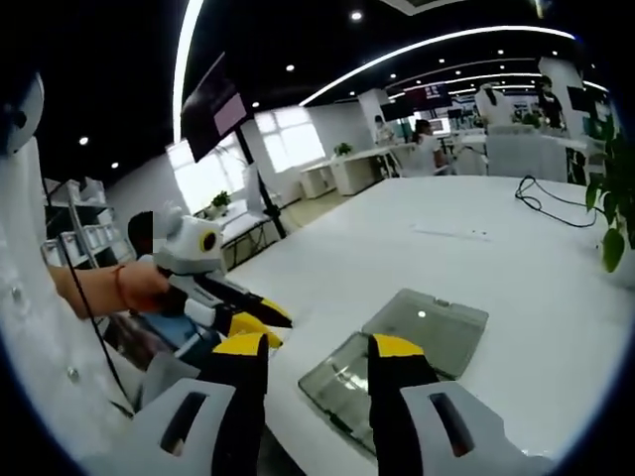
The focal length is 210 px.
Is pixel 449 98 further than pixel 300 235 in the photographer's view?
Yes

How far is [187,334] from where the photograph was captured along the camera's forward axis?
755 millimetres

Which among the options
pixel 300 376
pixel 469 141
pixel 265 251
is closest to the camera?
pixel 300 376

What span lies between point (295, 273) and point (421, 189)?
68.3 centimetres

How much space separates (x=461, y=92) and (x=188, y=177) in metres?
7.794

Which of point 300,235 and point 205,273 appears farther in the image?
point 300,235

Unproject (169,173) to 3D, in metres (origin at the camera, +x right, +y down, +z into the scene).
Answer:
(-3.437, -1.609, 3.766)

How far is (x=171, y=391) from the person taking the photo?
0.150ft

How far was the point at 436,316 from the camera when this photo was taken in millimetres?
265

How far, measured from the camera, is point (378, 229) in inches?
25.74

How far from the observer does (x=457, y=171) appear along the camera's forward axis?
6.904ft

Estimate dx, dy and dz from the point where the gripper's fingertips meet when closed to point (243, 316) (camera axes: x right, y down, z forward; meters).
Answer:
(-0.072, 0.006, 0.048)

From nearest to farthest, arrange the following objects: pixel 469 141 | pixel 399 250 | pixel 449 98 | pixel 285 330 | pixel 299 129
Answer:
pixel 285 330 → pixel 399 250 → pixel 449 98 → pixel 469 141 → pixel 299 129

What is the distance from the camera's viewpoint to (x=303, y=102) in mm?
4946

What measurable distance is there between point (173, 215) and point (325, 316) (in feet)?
1.043

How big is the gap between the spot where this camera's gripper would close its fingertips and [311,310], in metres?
0.307

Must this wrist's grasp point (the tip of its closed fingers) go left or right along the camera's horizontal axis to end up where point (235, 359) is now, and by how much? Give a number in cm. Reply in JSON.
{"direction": "left", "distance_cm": 3.9}

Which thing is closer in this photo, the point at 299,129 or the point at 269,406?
the point at 269,406

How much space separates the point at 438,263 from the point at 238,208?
2.759m

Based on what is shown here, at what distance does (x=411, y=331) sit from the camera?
26.0 centimetres

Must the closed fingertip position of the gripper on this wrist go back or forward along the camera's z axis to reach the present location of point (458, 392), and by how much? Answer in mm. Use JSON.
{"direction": "back", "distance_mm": 79}

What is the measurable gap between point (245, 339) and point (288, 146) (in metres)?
5.623

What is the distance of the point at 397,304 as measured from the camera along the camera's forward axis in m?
0.316

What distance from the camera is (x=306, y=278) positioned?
544 mm

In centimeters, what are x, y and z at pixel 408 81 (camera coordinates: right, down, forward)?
(258.2, -460.8, 427.9)

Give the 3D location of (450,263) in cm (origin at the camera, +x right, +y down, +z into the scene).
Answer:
(28.1, 4.4, 37.9)

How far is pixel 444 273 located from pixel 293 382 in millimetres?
345
